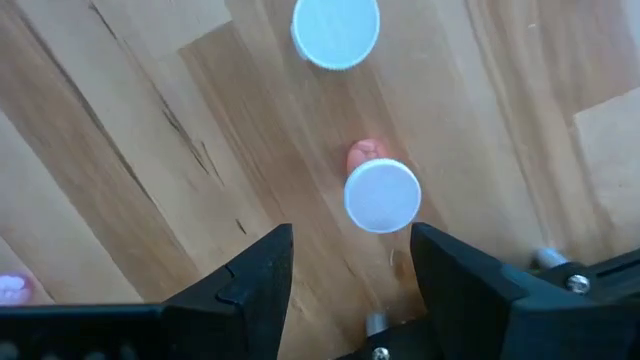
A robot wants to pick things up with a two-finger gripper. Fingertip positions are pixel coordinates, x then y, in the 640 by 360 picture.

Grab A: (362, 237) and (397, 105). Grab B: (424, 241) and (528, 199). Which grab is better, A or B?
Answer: A

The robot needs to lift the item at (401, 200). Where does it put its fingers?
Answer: [[321, 195], [427, 153]]

